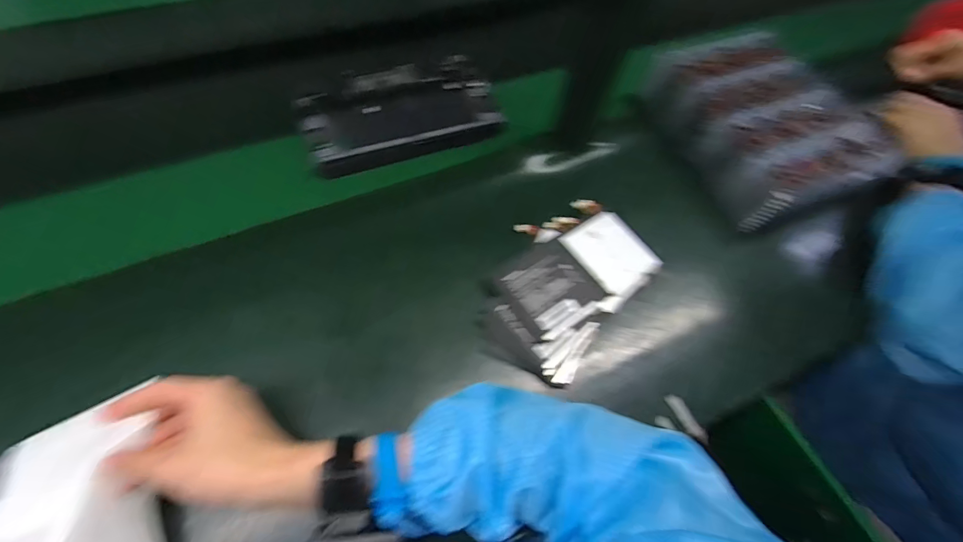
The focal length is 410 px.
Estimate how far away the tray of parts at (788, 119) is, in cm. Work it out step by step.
Opposite edges: (649, 68), (902, 166)
Physical size: about 35.6 cm
Size in the image = sqrt((902 - 649)^2 + (166 - 68)^2) = 271 px
Distance from the camera = focal length * physical size / size in the image = 410 * 35.6 / 271 = 53.9 cm
